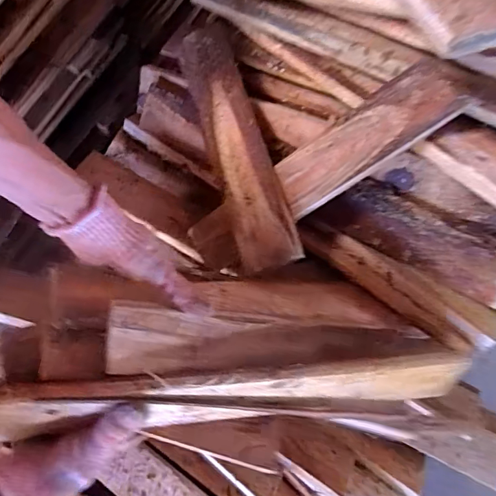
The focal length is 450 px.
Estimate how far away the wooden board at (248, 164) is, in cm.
50.9
